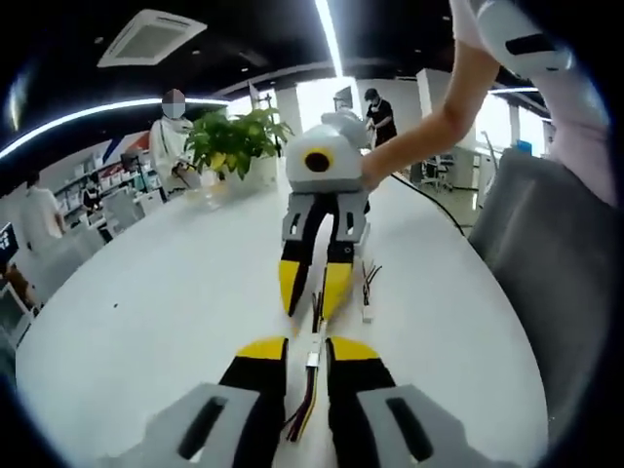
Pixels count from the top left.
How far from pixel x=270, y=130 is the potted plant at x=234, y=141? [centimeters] 14.0
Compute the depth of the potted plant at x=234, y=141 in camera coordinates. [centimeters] 54.7
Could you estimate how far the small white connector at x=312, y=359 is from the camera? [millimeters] 148
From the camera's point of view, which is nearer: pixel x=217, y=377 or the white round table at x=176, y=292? pixel x=217, y=377
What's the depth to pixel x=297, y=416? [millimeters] 109
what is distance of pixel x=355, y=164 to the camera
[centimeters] 18.1
